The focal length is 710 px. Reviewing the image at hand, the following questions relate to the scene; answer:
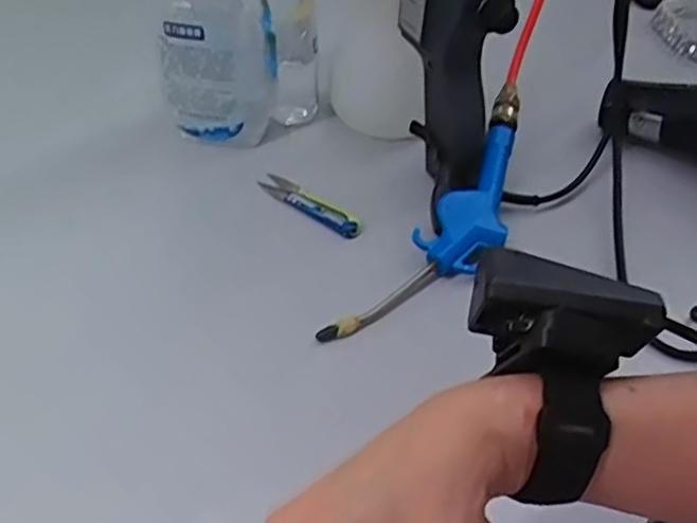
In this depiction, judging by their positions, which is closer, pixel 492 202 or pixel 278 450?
pixel 492 202

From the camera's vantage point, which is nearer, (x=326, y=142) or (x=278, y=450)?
(x=326, y=142)

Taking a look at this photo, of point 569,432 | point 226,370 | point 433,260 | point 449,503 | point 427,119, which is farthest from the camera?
point 226,370

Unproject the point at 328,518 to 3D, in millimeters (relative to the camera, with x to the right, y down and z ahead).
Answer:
(-6, 83, 230)

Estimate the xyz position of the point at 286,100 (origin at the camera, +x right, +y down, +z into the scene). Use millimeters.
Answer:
(-59, -153, 672)

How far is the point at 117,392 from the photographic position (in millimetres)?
802

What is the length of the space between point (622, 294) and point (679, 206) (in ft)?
1.746

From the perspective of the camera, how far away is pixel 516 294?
0.267 m

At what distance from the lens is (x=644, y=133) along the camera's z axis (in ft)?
2.088

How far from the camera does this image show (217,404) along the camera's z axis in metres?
0.791

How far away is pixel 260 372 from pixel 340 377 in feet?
0.288

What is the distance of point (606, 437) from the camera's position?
25.7cm

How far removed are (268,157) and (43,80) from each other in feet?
0.816

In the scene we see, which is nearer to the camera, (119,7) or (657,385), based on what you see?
(657,385)

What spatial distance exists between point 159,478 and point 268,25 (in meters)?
0.529

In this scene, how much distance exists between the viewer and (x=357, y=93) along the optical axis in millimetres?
639

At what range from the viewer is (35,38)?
2.285 ft

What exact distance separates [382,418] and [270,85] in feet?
1.161

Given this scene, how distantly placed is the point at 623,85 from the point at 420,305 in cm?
25.8

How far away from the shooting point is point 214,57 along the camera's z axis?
56.1 cm

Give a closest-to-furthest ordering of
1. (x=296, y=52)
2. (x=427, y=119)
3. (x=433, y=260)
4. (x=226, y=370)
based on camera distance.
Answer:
(x=433, y=260), (x=427, y=119), (x=296, y=52), (x=226, y=370)

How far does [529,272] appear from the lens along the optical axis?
0.911 ft

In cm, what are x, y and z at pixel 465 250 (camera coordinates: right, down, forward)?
(8.6, -0.8, 52.1)
